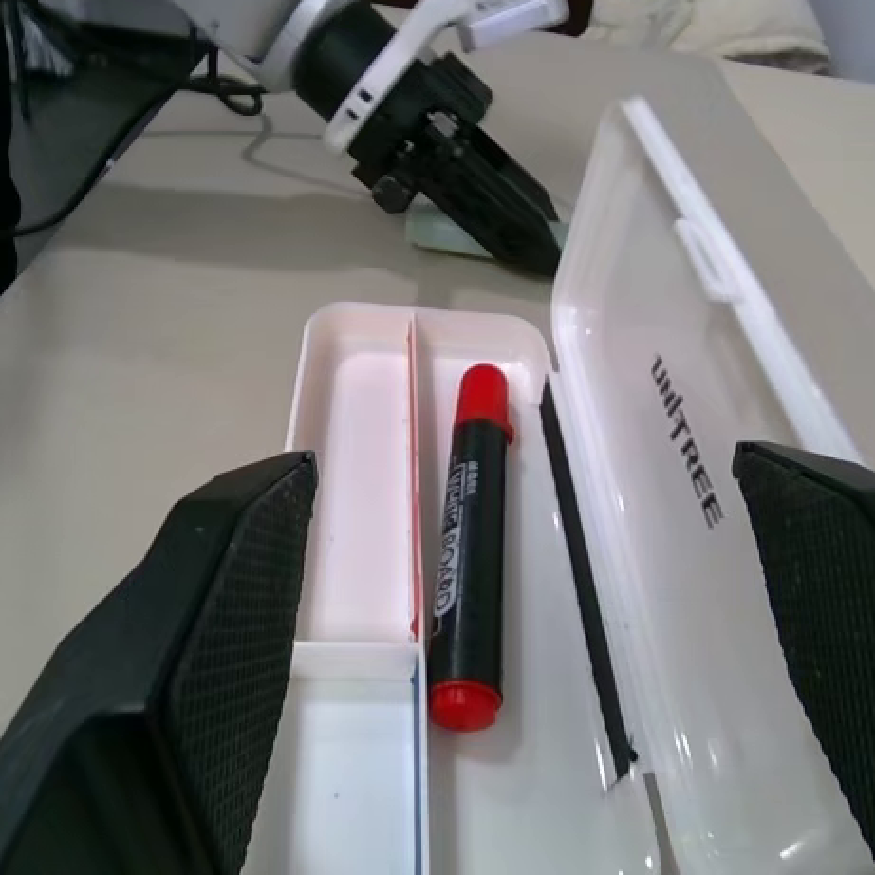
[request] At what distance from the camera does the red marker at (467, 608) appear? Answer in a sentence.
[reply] The range from the camera to the red marker at (467, 608) is 18.4 cm.
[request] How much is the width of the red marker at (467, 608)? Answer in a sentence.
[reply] The real-world width of the red marker at (467, 608) is close to 1.6 cm.
